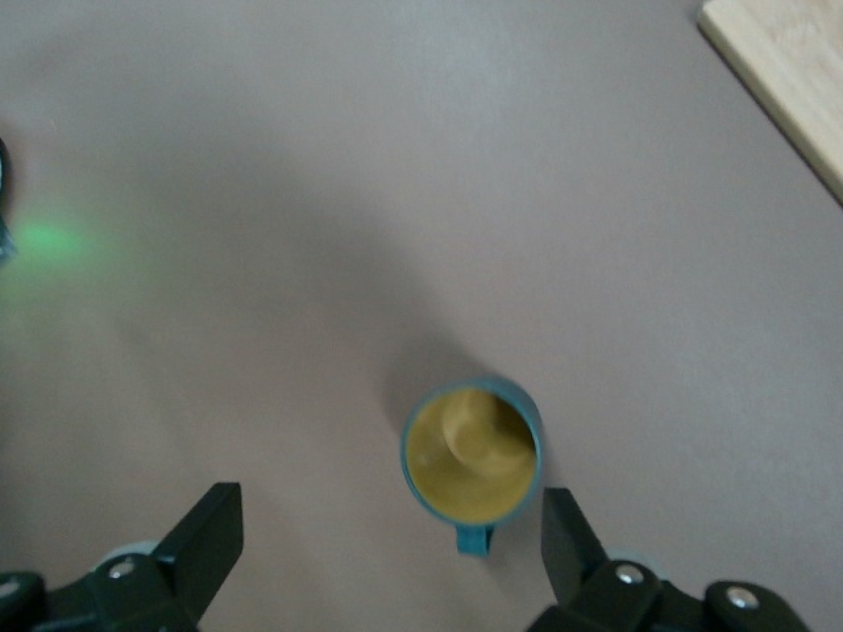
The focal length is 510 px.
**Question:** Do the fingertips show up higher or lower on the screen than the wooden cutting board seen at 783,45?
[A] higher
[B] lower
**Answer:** B

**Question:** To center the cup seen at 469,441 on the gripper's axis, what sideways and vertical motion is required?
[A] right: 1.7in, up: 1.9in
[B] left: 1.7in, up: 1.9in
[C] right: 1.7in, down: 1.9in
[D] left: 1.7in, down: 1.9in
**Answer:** C

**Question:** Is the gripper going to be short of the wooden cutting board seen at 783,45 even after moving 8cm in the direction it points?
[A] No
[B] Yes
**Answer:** B

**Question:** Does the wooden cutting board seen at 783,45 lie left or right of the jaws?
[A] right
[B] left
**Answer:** A

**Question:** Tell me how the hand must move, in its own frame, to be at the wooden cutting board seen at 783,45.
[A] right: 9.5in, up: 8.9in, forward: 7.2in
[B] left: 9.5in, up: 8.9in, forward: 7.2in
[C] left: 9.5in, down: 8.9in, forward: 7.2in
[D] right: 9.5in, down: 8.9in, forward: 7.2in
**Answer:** A

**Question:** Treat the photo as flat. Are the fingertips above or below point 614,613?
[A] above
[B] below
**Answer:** A

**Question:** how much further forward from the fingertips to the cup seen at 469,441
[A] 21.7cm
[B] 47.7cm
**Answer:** A

